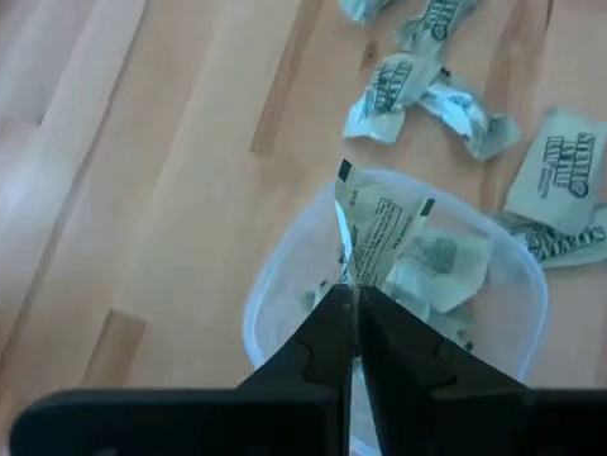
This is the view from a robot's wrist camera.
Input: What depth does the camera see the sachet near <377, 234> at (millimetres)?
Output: 125
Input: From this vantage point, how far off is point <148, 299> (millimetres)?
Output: 206
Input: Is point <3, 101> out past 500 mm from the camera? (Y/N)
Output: N.
